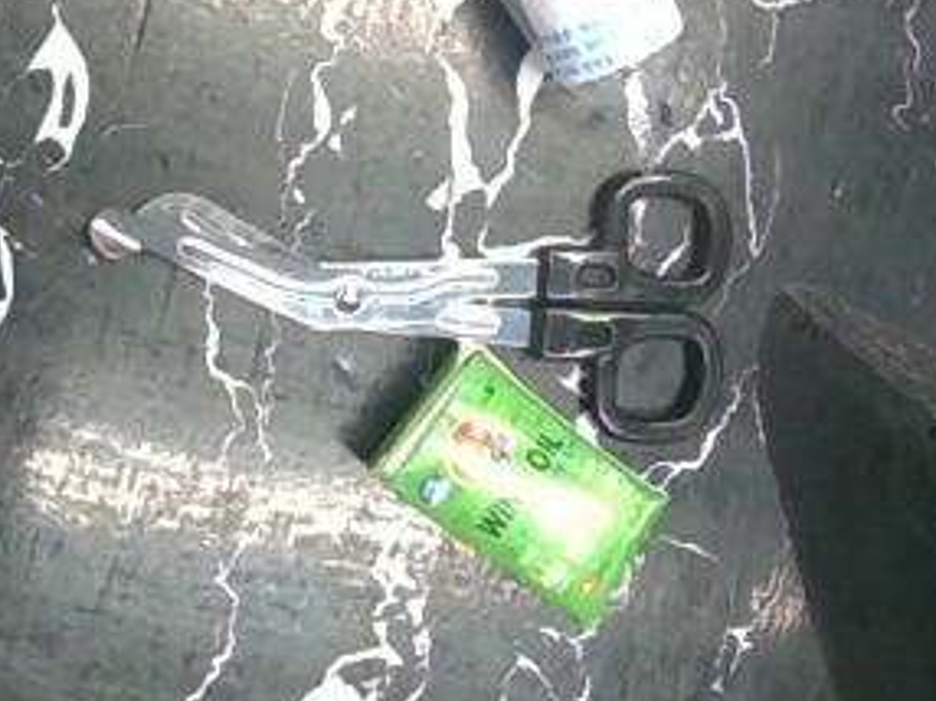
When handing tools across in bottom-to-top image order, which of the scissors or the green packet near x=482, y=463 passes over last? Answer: The scissors
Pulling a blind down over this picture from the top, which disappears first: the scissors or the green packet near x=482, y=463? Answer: The scissors
